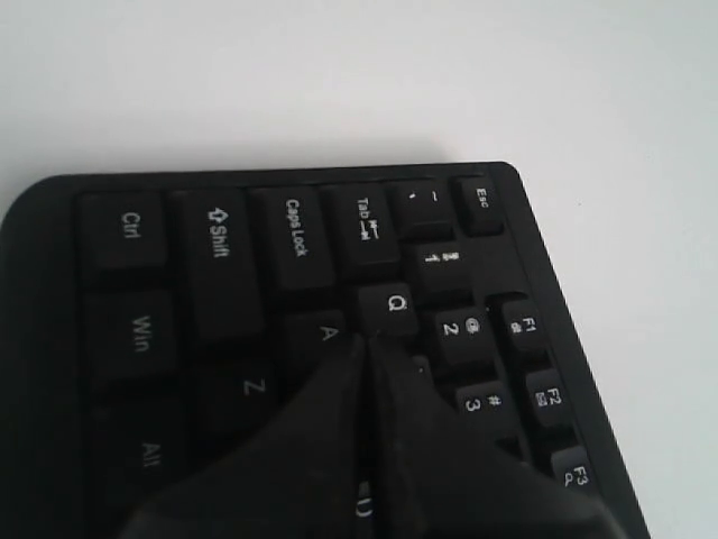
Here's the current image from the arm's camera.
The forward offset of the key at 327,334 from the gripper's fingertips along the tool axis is 1.3 centimeters.
